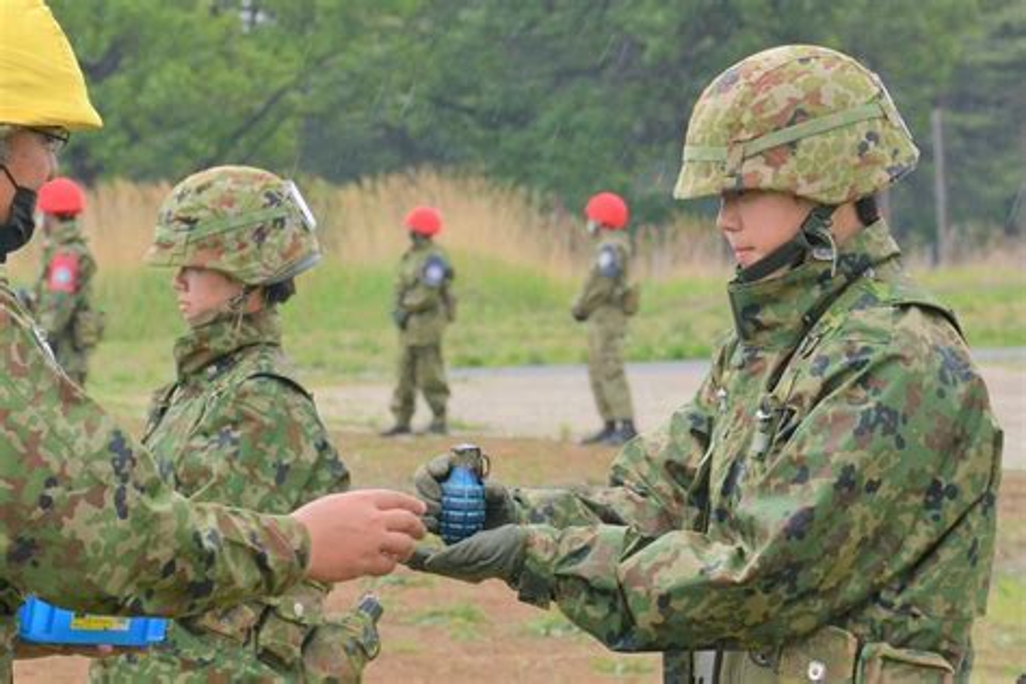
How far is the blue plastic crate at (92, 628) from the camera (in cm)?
676.1
